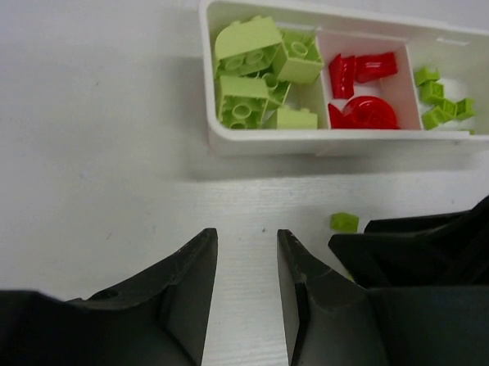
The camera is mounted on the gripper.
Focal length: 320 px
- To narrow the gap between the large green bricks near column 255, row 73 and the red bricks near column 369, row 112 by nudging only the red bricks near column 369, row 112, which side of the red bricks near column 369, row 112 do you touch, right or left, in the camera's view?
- right
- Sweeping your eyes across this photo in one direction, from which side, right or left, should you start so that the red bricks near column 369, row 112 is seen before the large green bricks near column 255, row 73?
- right
